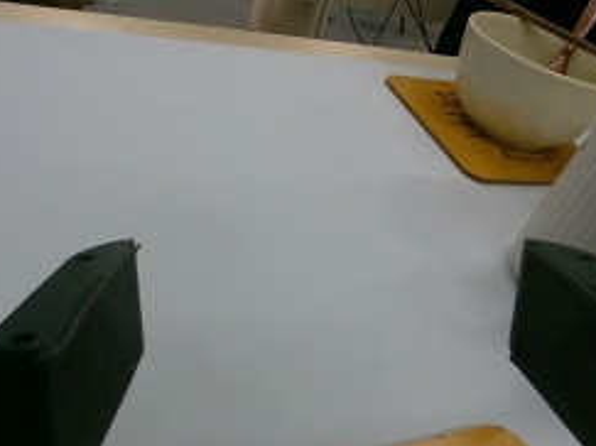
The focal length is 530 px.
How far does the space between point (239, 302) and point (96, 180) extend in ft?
0.31

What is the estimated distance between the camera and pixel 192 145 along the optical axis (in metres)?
0.29

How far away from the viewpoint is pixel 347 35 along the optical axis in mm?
2310

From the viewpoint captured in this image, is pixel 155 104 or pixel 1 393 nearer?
pixel 1 393

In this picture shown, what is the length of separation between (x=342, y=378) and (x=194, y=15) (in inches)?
90.36

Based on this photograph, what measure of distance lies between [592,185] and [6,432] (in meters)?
0.24

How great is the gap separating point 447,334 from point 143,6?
2.26m

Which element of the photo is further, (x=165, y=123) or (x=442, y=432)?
(x=165, y=123)

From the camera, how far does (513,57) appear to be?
0.34 m

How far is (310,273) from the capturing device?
0.786 ft

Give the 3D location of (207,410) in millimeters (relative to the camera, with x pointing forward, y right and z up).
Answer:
(176, -30, -63)

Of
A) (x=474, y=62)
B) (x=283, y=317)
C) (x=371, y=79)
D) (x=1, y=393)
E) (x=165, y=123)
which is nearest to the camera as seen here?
(x=1, y=393)

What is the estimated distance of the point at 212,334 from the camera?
0.654 feet

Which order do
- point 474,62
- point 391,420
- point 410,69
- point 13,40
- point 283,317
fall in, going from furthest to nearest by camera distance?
point 410,69
point 474,62
point 13,40
point 283,317
point 391,420

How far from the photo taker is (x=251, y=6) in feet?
8.20

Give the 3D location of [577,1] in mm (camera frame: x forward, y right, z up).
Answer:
(1337, 690, 549)

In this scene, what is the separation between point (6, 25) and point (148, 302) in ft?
0.81

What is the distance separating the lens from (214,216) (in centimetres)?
25.1

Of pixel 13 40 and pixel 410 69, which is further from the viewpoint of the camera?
pixel 410 69

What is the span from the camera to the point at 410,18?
234.7 centimetres

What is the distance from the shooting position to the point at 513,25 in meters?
0.43

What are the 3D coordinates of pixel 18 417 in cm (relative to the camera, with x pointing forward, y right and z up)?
(6.6, -3.6, -2.5)

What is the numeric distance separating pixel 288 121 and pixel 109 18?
190mm
